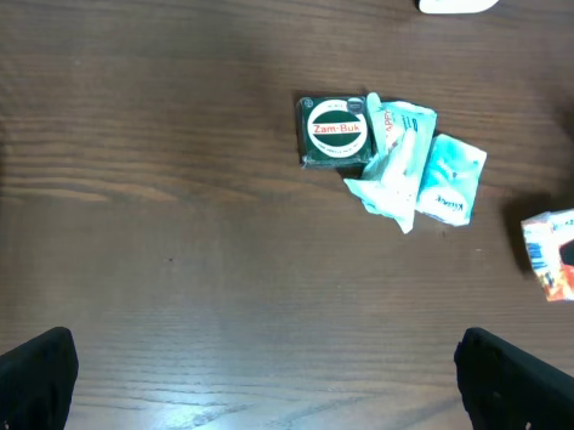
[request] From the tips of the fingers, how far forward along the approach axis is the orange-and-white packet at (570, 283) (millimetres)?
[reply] 213 millimetres
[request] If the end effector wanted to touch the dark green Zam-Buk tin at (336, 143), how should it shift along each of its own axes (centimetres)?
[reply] right 6.8 centimetres, then down 3.0 centimetres, then forward 28.1 centimetres
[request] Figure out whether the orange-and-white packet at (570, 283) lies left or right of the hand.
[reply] right
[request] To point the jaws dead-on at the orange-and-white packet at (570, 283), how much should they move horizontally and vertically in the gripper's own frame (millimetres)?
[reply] right 274 millimetres, then down 137 millimetres
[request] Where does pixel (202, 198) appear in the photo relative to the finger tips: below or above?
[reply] above
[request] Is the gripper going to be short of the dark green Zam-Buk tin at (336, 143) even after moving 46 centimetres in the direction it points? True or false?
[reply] false
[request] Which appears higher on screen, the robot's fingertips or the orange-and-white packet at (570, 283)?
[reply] the orange-and-white packet at (570, 283)
